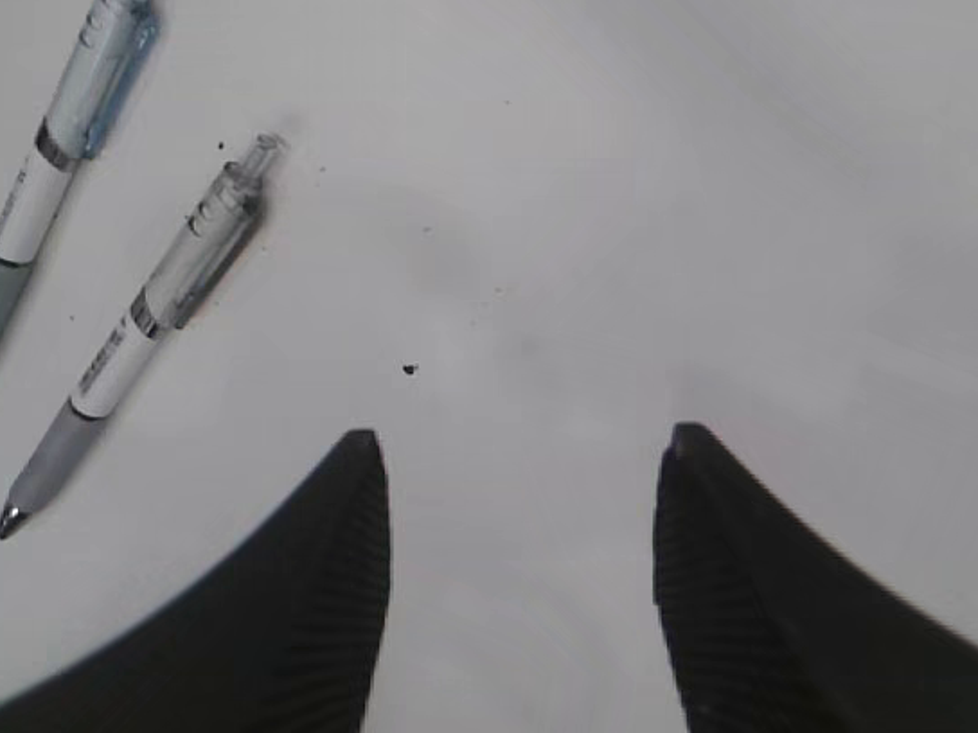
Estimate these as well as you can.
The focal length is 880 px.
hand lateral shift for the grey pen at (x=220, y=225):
0.074 metres left.
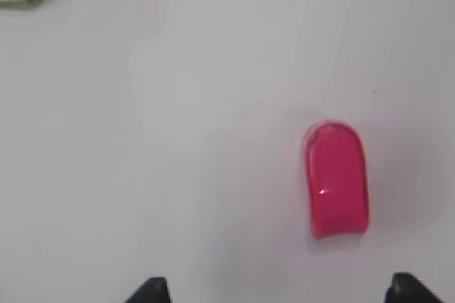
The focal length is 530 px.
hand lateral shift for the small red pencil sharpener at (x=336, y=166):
0.021 metres right.
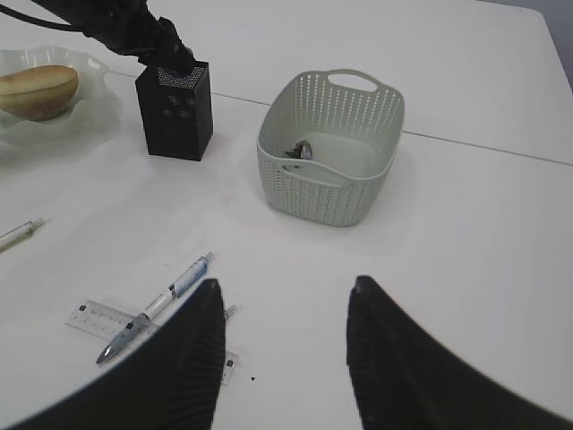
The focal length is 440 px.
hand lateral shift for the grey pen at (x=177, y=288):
0.102 metres left.
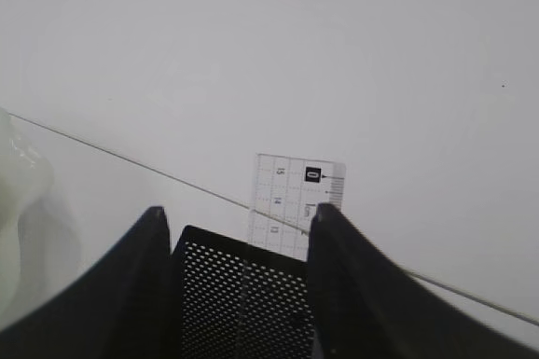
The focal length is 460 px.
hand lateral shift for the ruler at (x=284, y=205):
0.016 metres right.
